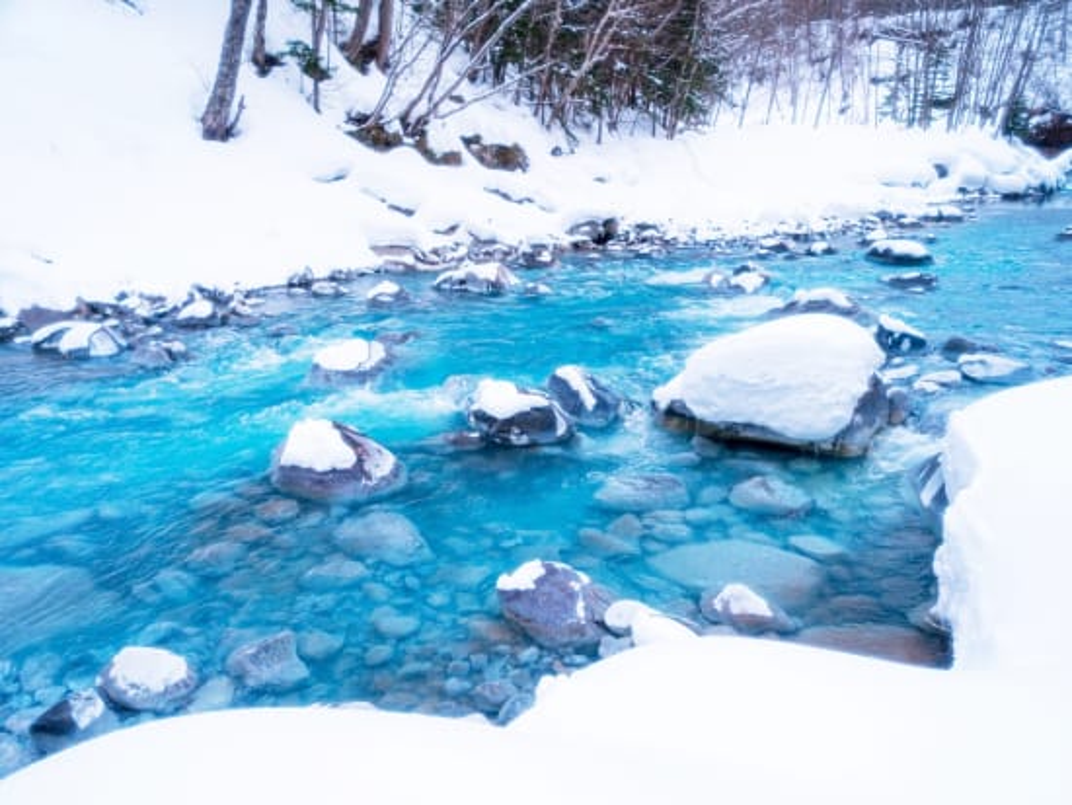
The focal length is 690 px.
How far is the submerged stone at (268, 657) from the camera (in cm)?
235.5
